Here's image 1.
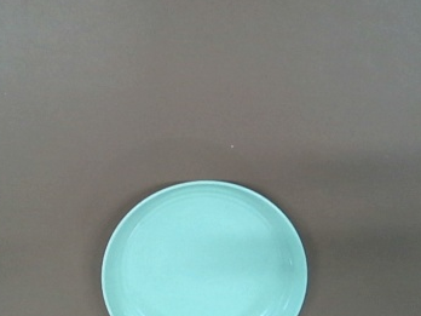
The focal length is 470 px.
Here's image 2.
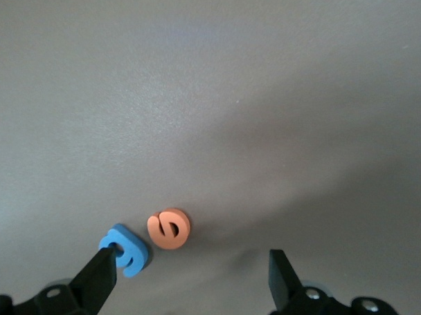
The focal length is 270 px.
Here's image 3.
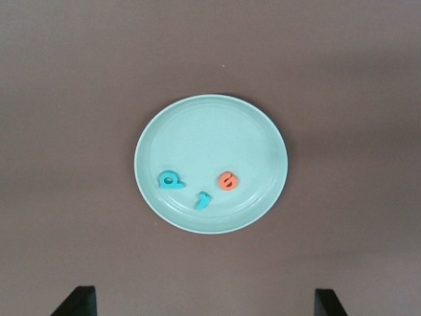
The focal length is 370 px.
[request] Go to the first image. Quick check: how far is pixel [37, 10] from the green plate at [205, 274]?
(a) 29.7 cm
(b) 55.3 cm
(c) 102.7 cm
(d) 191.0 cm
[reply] a
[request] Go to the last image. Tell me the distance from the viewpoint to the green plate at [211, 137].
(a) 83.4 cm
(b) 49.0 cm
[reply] b
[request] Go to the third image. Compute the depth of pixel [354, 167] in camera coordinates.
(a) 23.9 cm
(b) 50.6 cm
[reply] b
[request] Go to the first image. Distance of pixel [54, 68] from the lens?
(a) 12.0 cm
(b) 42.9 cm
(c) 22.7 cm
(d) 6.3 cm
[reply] b
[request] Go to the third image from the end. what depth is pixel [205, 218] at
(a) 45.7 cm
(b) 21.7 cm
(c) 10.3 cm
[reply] a
